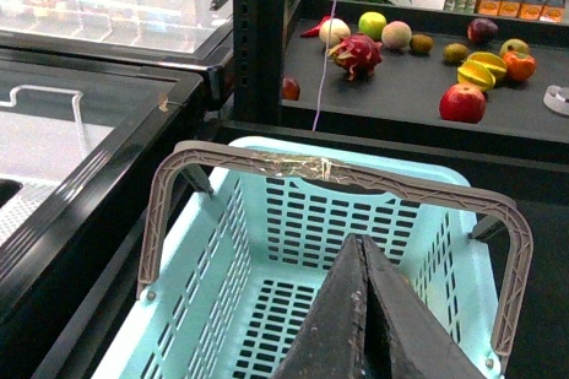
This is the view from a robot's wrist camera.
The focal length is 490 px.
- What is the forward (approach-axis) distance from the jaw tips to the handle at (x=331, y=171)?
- Estimated 22.4 cm.
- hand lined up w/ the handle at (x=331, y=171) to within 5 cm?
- No.
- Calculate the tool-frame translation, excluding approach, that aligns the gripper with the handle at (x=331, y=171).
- You'd move 1.0 cm to the right and 11.6 cm down.
